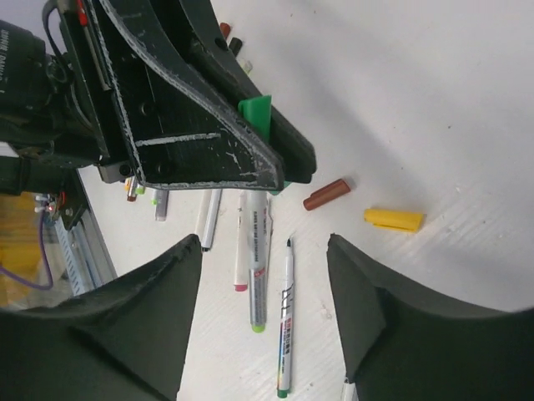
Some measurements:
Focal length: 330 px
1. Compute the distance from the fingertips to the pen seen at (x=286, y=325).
6 inches
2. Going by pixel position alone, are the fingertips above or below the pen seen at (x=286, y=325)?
above
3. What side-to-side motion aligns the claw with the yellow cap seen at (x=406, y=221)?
right by 4 inches
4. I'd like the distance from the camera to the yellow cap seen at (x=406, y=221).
9 inches
